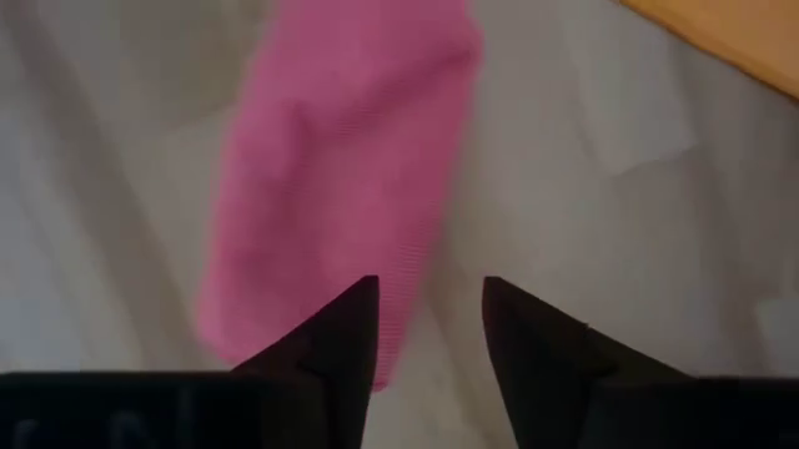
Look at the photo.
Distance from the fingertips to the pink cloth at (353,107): 0.097 m.
